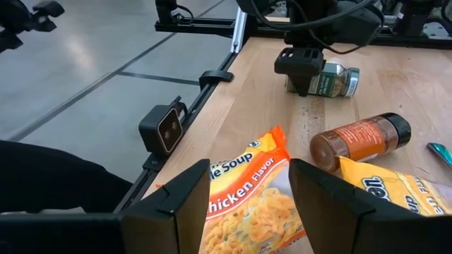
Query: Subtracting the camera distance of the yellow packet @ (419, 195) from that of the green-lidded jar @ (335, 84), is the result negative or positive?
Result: Positive.
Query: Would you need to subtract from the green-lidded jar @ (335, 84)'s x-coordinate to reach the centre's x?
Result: Yes.
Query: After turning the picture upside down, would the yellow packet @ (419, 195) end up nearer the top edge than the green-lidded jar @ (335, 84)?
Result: Yes.
